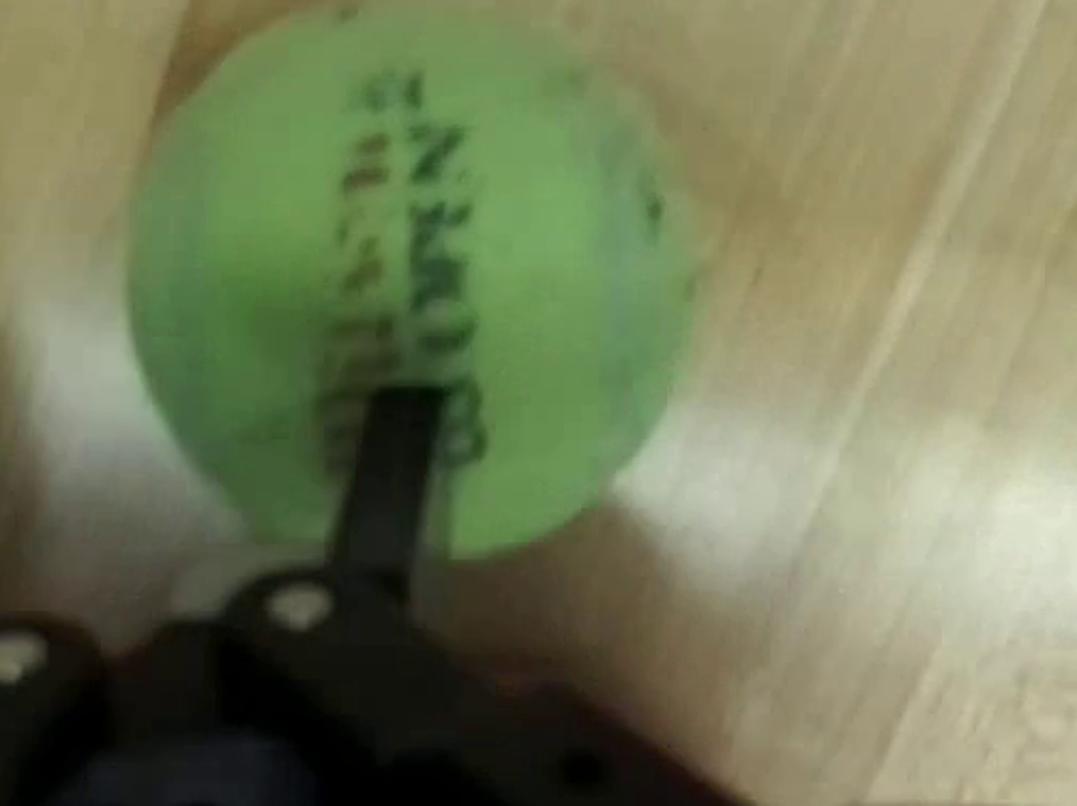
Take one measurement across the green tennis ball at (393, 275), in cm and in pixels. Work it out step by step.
Actual span ≈ 6.2 cm
Edges: (132, 253), (690, 301)
Span in the image = √((690 - 132)² + (301 - 253)²) = 560 px
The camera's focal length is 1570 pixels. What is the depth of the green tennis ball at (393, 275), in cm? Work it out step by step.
Depth = focal length · actual span / span in the image = 1570 · 6.2 / 560 = 17.4 cm
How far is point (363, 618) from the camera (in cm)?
11.3
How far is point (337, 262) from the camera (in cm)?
16.5
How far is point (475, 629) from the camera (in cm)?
23.1
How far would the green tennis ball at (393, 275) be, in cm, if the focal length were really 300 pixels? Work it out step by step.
Depth = focal length · actual span / span in the image = 300 · 6.2 / 560 = 3.3 cm
